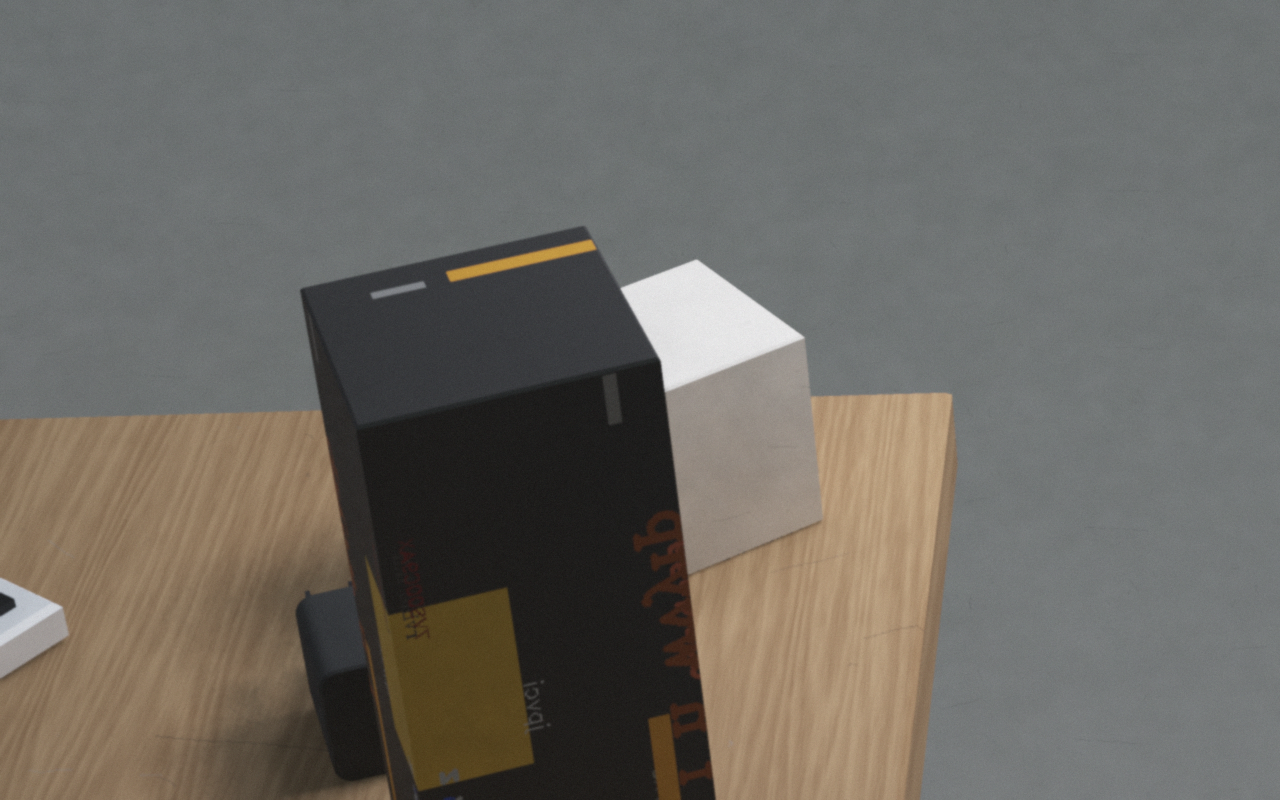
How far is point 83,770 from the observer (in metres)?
1.087

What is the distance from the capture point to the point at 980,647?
2.669m

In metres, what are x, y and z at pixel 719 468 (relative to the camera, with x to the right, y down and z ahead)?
(0.023, 0.020, 1.128)

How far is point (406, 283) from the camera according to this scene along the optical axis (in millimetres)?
938

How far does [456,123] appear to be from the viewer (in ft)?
11.386

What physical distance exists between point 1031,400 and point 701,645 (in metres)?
1.862

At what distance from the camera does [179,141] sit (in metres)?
3.502

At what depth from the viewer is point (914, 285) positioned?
3120 mm

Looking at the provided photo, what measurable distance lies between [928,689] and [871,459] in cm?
9.8

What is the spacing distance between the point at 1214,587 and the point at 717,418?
1631mm

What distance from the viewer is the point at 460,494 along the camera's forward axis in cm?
89.7

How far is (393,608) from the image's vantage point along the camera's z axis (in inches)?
35.69

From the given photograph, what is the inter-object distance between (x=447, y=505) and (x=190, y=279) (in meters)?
2.399

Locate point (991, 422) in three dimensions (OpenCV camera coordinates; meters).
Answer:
(0.267, 0.017, 2.924)

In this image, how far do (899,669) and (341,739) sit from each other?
0.520 ft

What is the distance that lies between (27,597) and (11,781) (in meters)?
0.075

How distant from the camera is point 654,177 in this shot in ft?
10.944

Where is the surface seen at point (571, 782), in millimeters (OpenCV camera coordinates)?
(-17, 94, 944)
